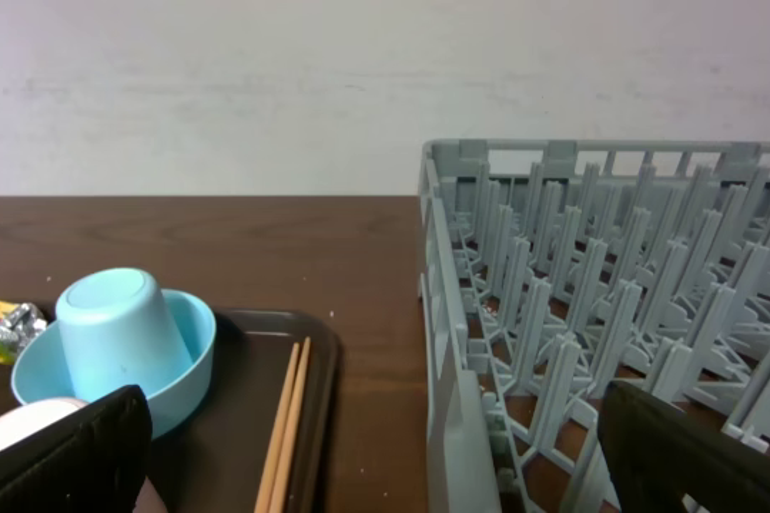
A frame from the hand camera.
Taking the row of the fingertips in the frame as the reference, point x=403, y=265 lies above it.
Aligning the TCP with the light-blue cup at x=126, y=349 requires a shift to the left.
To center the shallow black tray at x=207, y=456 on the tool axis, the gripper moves 9.5 cm left and 15.5 cm down.
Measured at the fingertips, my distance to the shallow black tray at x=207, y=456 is 22.3 cm.
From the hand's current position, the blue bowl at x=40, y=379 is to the left.
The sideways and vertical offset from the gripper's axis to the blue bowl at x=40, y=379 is 20.0 cm left and 11.6 cm down.
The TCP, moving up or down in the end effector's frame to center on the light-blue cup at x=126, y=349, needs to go 9.0 cm down.
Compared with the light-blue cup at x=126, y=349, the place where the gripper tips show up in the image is lower.
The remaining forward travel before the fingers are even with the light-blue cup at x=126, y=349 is 14.6 cm.
